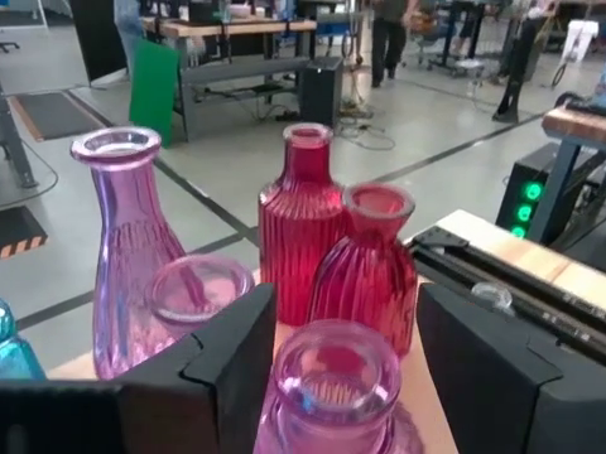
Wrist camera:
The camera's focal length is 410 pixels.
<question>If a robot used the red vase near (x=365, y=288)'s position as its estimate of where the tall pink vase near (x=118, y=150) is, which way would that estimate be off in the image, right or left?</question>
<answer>right</answer>
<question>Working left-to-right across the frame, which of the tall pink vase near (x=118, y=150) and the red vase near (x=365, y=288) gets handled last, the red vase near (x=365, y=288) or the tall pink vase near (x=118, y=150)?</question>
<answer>the red vase</answer>
